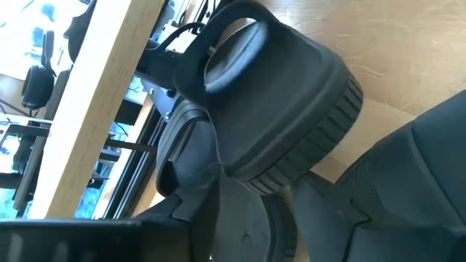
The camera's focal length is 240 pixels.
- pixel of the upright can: Can't see any upright can.
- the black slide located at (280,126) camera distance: 88 mm.
